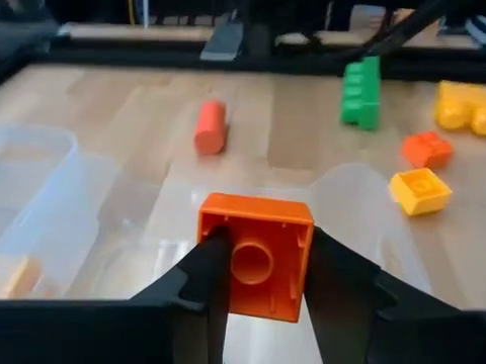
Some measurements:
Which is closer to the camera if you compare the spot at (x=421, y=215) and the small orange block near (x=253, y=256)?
small orange block near (x=253, y=256)

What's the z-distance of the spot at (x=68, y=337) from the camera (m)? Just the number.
0.034

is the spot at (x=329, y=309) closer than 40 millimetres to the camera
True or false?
False.

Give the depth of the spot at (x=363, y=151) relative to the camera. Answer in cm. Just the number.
34.6

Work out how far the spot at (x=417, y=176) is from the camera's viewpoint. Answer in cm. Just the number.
28.6

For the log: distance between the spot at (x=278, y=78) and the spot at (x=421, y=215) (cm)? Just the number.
27.2

